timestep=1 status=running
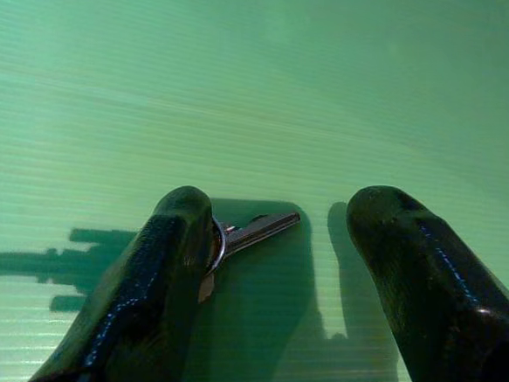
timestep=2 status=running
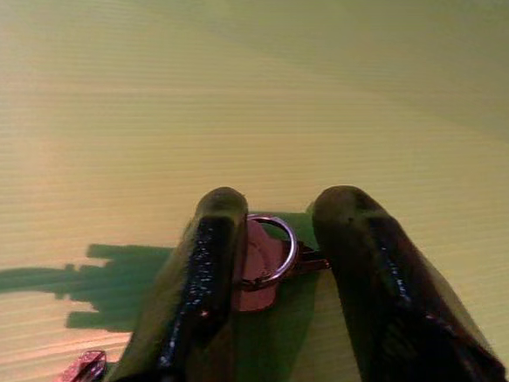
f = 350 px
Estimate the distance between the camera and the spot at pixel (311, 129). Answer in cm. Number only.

13.8

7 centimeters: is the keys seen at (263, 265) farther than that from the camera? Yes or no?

yes

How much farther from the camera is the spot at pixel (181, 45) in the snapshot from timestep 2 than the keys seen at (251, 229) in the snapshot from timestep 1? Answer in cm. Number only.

4.3

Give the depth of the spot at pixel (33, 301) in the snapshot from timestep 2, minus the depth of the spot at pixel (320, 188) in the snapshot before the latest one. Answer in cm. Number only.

-4.7

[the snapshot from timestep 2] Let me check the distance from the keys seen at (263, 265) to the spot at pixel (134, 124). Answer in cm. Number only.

6.6

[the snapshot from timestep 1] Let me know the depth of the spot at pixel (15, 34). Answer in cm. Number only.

13.6

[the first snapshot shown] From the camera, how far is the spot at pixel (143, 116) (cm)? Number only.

13.4

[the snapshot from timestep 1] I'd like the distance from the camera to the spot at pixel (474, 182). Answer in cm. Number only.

16.4

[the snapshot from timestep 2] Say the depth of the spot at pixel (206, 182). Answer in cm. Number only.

11.4

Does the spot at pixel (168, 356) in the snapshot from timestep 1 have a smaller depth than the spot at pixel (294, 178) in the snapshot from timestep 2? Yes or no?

yes

